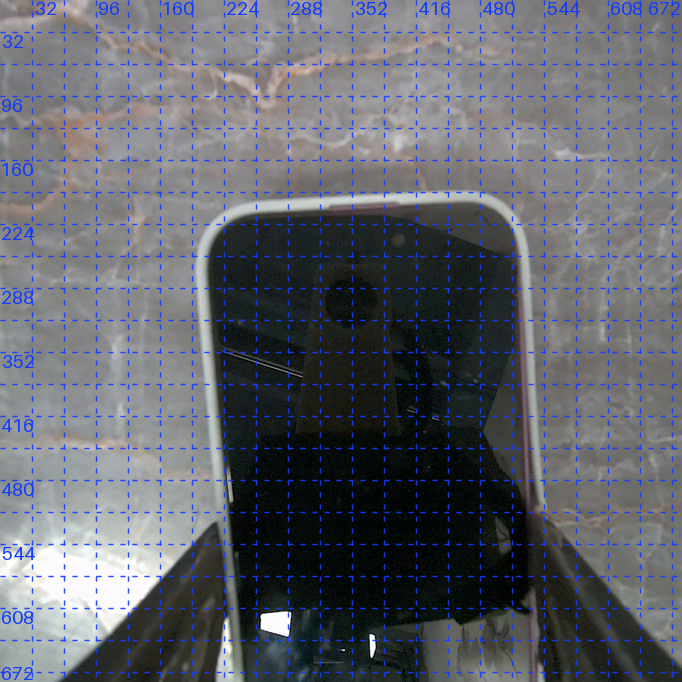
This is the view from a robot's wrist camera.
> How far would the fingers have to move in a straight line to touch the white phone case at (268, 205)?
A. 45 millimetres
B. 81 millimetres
B
